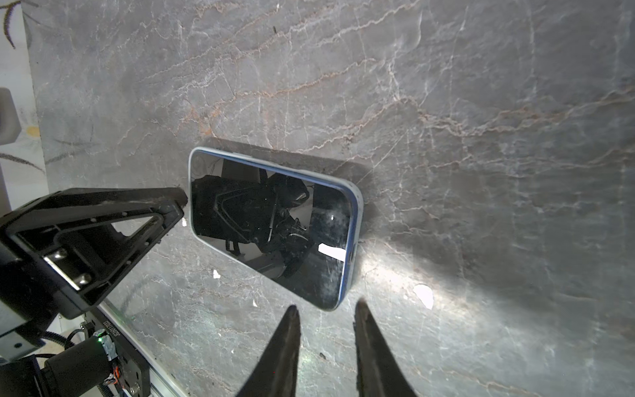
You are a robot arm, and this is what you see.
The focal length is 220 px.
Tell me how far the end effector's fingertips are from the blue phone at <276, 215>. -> roughly 2.7in
